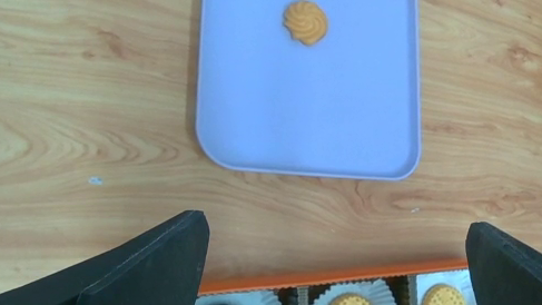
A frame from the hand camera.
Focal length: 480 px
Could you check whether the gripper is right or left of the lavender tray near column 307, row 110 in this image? Right.
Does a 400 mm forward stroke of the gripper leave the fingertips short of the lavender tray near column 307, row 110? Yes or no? No.
